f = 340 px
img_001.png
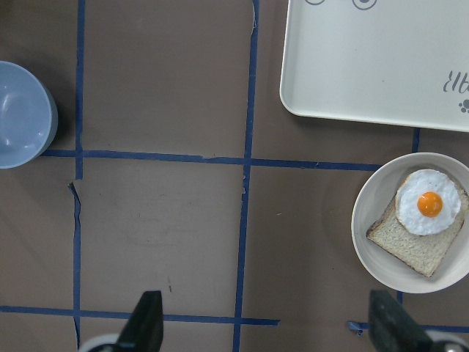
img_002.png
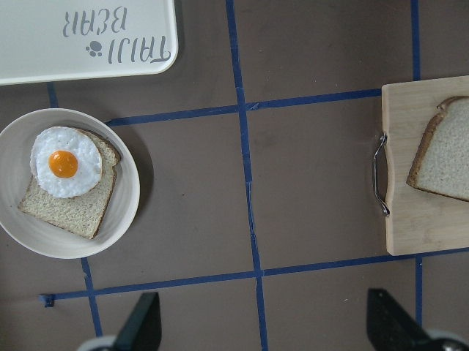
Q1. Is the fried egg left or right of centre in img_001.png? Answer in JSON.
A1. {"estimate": "right"}

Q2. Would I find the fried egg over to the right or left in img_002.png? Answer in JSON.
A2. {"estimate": "left"}

